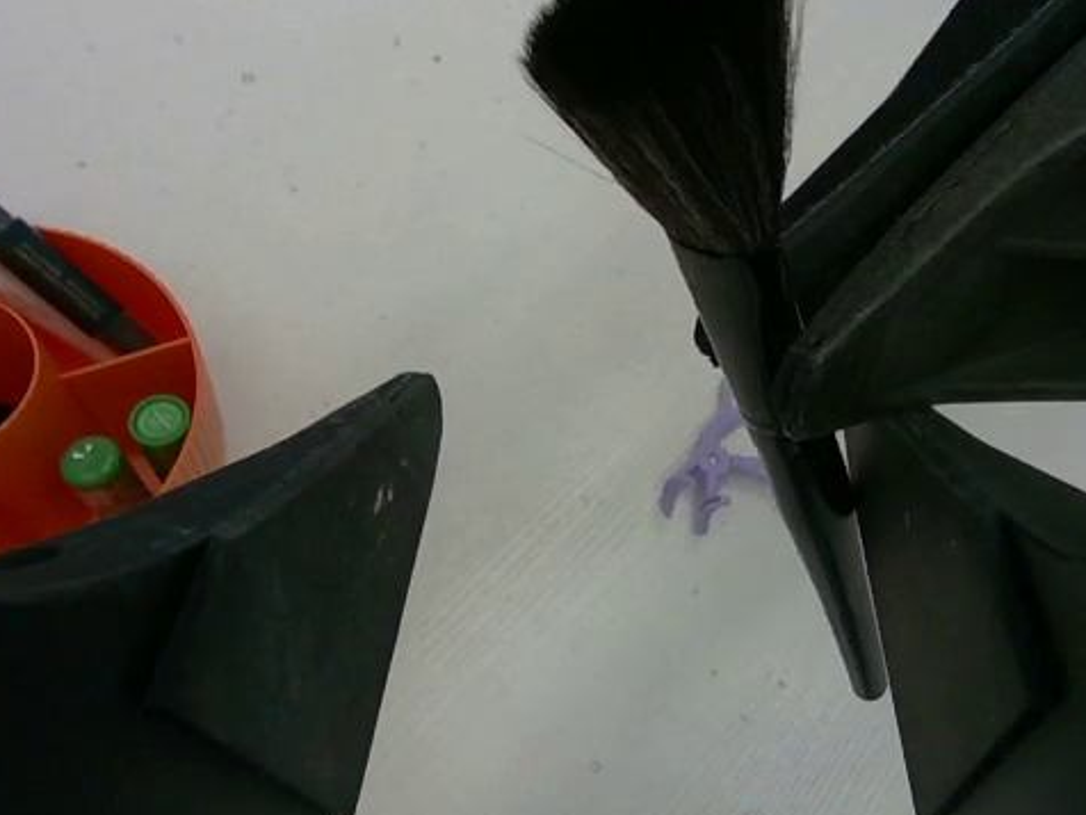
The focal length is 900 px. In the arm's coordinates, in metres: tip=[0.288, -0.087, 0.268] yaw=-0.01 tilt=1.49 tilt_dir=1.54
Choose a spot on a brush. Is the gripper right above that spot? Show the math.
Brush: pixel (685, 78)
Where the gripper would land: (499, 699)
Error right in the image ≈ -0.012 m (as if seen from straight overhead; perspective puts the point's pixel right of the landing spot)
Error up in the image ≈ -0.013 m (as if seen from straight overhead; perspective puts the point's pixel above the landing spot)
Image right, in the arm's axes = (cos(yaw), sin(yaw)) = (cos(-0.01), sin(-0.01)) = (1.000, -0.010)
Image up, in the arm's axes = (-sin(yaw), cos(yaw)) = (0.010, 1.000)
Move = error right × image right + error up × image up = -0.012 × (1.000, -0.010) + (-0.013) × (0.010, 1.000) = (-0.012, -0.013) m
Target = tip + move = (0.288, -0.087) + (-0.012, -0.013) = (0.276, -0.100) m
Length of the move = √((-0.012)² + (-0.013)²) = 0.018 m
Lined up (within 0.02 m)? 0.018 < 0.02, so yes
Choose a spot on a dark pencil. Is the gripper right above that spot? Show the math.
Dark pencil: pixel (28, 256)
Where the gripper would land: (499, 699)
Error right in the image ≈ -0.190 m
Error up in the image ≈ 0.119 m
Image right, in the arm's axes = (cos(yaw), sin(yaw)) = (cos(-0.01), sin(-0.01)) = (1.000, -0.010)
Image up, in the arm's axes = (-sin(yaw), cos(yaw)) = (0.010, 1.000)
Move = error right × image right + error up × image up = -0.190 × (1.000, -0.010) + 0.119 × (0.010, 1.000) = (-0.189, 0.121) m
Target = tip + move = (0.288, -0.087) + (-0.189, 0.121) = (0.099, 0.034) m
Length of the move = √((-0.189)² + 0.121²) = 0.224 m
Lined up (within 0.02 m)? 0.224 ≥ 0.02, so no
